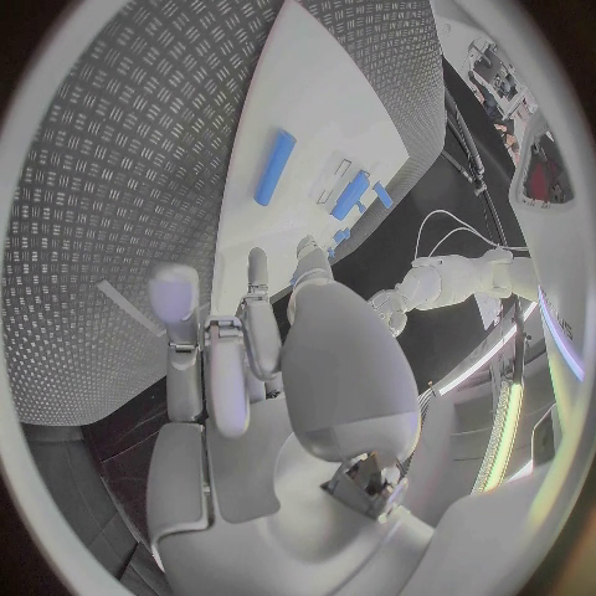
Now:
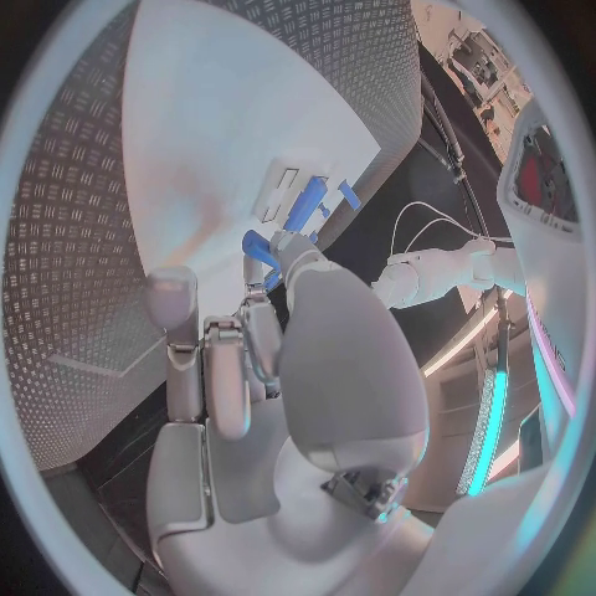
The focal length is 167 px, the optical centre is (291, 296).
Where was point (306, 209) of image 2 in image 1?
[350, 199]
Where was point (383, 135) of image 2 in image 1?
[412, 143]
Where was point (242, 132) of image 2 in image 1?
[319, 124]
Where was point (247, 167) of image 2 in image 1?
[316, 152]
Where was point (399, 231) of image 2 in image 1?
[423, 236]
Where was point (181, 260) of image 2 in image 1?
[250, 221]
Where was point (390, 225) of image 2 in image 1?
[415, 229]
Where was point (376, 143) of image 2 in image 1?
[406, 150]
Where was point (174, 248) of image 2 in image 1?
[249, 207]
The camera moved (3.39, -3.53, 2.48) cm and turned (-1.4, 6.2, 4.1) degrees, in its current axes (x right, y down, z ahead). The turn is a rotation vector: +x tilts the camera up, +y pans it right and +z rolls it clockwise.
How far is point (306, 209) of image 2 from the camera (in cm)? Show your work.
In image 1: (350, 199)
Lens distortion: too large to triangulate
Depth by eye ≈ 17.2 cm
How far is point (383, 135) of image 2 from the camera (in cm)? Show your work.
In image 1: (412, 143)
Lens distortion: too large to triangulate
Depth by eye ≈ 21.9 cm
